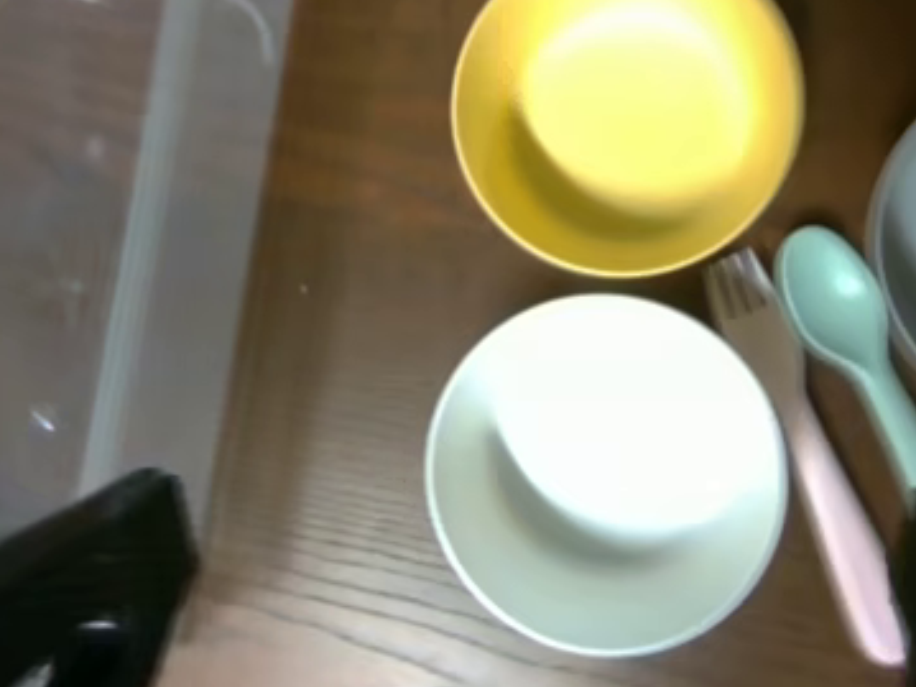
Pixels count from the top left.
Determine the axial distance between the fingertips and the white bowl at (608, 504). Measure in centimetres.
17.8 centimetres
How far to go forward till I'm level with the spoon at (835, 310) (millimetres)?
199 millimetres
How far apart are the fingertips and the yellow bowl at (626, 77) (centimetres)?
25.6 centimetres
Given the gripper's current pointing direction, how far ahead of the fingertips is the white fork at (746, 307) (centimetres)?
20.8 centimetres
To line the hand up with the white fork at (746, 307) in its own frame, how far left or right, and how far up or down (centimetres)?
8.1 centimetres to the right, 8.3 centimetres down
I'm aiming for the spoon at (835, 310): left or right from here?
right
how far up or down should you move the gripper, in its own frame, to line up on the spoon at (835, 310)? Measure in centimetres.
7.9 centimetres down
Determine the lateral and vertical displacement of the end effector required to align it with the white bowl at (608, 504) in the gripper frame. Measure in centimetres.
2.9 centimetres to the right, 15.3 centimetres down
